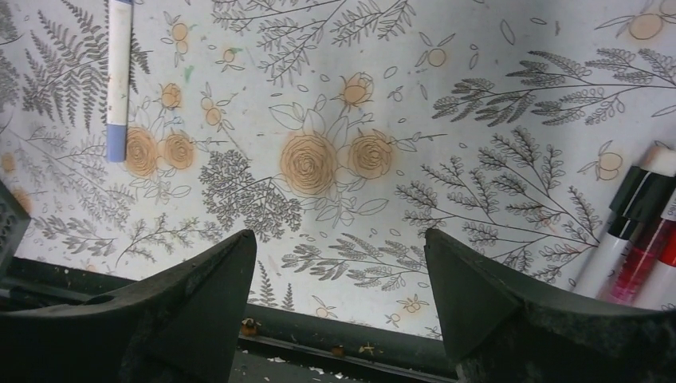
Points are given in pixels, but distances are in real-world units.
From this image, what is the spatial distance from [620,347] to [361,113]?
171 mm

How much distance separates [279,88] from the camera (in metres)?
0.217

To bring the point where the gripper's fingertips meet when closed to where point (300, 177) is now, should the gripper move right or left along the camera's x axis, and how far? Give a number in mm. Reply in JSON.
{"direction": "left", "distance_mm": 25}

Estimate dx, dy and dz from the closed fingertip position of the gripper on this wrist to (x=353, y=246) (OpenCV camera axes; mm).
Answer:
(9, 15, 73)

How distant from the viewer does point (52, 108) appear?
0.963 feet

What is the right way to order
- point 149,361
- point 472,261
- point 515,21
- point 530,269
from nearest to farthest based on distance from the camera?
point 149,361 → point 472,261 → point 515,21 → point 530,269

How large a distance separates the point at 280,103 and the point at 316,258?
10.4 cm

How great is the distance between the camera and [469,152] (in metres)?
0.187

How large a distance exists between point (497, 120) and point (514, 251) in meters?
0.072

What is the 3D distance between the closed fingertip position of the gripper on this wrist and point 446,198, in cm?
7.8

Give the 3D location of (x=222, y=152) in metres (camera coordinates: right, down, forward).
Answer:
(-0.083, -0.030, 0.242)

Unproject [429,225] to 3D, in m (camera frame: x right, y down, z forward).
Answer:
(0.052, 0.018, 0.203)

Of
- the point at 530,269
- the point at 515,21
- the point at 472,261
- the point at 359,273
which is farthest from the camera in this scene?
the point at 359,273

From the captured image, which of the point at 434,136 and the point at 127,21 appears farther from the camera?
the point at 127,21

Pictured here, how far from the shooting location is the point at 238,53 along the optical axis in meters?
0.221

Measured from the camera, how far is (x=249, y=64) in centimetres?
22.1

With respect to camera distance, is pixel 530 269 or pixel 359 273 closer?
pixel 530 269

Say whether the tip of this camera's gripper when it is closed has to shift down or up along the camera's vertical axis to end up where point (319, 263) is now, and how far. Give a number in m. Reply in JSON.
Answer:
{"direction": "down", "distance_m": 0.028}

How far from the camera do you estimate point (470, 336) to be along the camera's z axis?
0.321 ft

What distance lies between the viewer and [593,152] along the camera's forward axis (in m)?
0.167

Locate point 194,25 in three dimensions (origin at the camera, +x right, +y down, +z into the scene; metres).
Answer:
(-0.098, -0.113, 0.228)

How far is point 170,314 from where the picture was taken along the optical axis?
7.8 cm

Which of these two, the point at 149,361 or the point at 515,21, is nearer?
the point at 149,361

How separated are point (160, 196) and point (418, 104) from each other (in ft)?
0.686

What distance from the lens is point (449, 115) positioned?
18.6cm

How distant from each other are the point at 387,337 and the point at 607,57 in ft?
0.682

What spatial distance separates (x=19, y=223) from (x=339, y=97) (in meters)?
0.353
